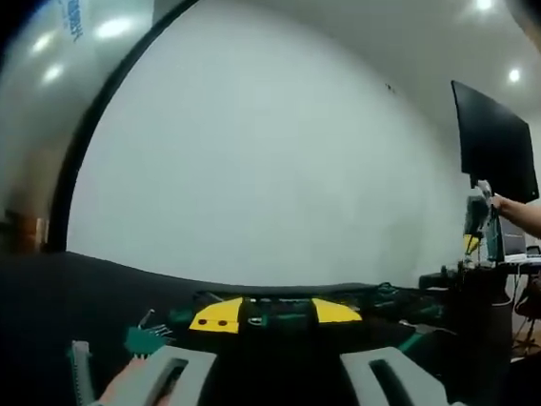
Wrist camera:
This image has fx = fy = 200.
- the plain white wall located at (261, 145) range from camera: 73.9 centimetres
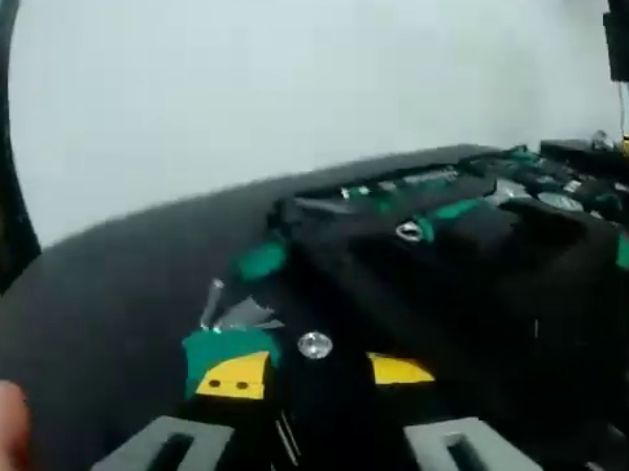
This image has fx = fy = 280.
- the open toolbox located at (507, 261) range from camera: 13.0 centimetres
